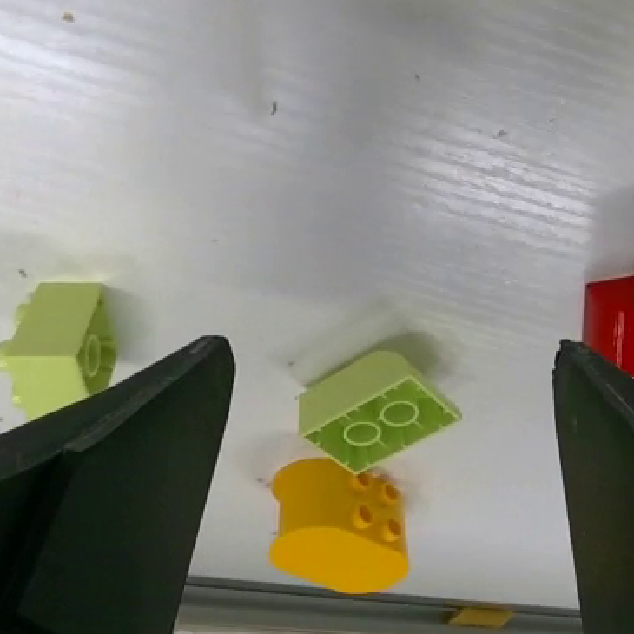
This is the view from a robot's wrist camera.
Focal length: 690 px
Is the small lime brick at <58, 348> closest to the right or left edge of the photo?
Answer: Left.
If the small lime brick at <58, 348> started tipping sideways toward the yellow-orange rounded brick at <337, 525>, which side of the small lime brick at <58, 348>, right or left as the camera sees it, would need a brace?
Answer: Right.
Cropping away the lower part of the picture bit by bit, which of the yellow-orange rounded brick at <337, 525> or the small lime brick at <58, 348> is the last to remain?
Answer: The small lime brick.
